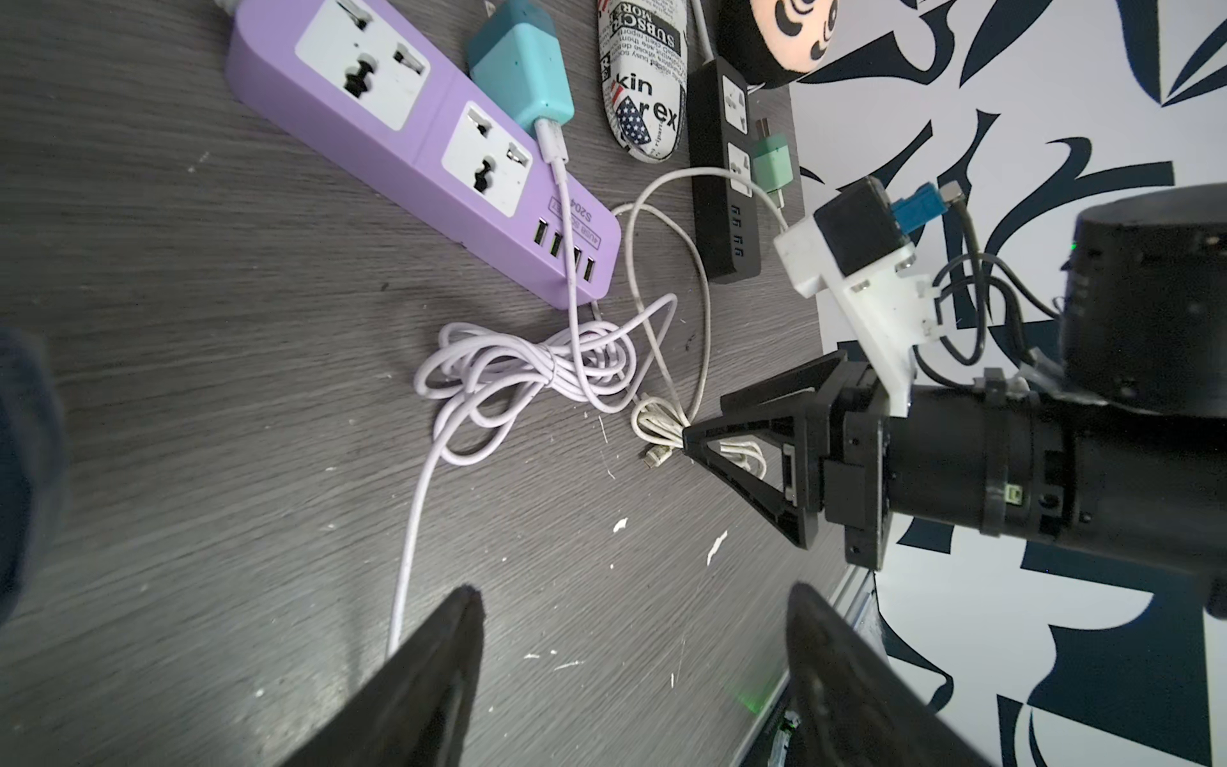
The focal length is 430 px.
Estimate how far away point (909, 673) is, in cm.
59.1
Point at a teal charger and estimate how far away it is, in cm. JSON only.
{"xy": [513, 52], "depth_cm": 18.5}
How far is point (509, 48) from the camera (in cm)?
18.5
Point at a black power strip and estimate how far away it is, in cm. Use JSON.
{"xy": [717, 100], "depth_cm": 33.4}
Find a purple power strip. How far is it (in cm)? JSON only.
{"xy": [390, 137], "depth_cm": 15.2}
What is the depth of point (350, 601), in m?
0.16
